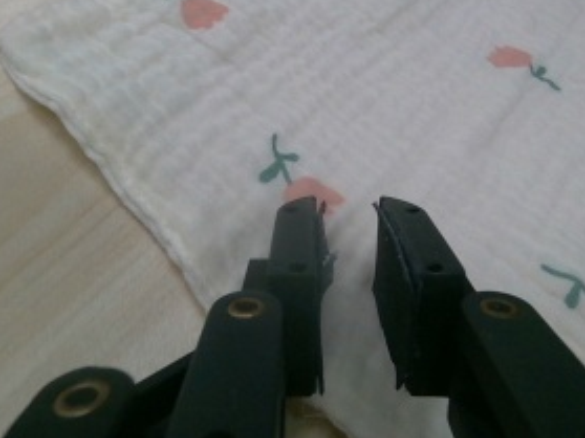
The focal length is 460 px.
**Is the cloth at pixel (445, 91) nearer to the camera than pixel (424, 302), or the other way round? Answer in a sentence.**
Measured from the camera, the closer of pixel (424, 302) and the cloth at pixel (445, 91) is pixel (424, 302).

